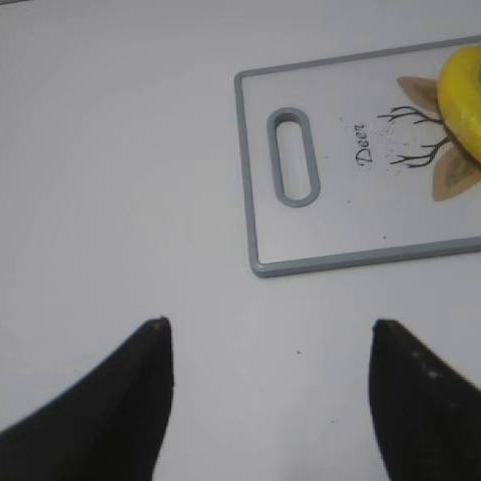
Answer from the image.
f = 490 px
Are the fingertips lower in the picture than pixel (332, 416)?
No.

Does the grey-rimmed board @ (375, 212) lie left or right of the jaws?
Right.

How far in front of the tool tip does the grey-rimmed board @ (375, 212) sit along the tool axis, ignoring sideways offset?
28.8 centimetres.

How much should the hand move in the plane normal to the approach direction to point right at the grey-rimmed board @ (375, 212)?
Right: 9.1 centimetres, then down: 6.2 centimetres.

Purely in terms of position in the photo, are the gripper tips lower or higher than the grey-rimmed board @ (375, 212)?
Lower.

